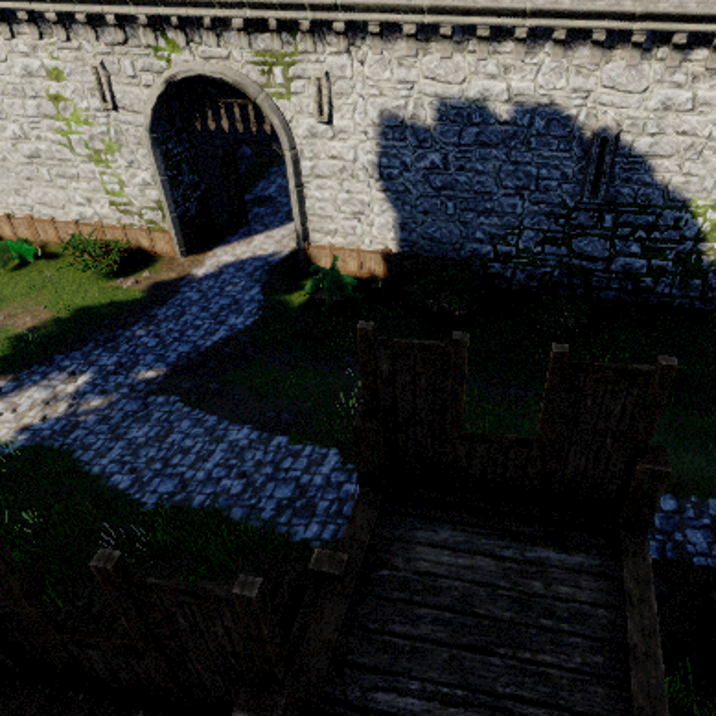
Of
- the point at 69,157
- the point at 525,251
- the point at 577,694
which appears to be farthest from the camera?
the point at 69,157

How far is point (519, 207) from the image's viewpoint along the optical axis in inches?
731

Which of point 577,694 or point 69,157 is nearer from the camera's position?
point 577,694

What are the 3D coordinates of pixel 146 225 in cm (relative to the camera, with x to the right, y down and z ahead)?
(-771, -486, 2317)

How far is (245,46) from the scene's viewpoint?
1810 centimetres

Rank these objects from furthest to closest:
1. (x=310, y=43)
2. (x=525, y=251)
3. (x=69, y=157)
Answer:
(x=69, y=157) > (x=525, y=251) > (x=310, y=43)

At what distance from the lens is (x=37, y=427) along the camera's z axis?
52.8ft

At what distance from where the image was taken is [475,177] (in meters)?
18.5

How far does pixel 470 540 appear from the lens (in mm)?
6399

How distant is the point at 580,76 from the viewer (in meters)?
16.0

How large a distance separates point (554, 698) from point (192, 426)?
11.7 meters

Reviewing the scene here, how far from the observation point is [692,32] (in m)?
14.3

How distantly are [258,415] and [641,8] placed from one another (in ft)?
45.3

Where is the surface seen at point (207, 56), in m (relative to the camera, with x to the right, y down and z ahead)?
(-4.41, -9.06, 18.79)

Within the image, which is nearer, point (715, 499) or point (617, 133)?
point (715, 499)

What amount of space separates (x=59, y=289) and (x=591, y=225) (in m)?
18.2

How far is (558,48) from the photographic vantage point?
51.4 ft

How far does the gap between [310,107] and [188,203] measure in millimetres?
7164

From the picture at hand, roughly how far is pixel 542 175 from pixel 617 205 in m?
2.50

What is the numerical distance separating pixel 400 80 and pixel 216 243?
404 inches

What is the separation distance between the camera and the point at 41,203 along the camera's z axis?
24101mm

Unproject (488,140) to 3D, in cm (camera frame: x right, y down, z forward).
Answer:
(404, -649, 1770)

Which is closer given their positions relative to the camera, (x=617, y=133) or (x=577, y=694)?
(x=577, y=694)
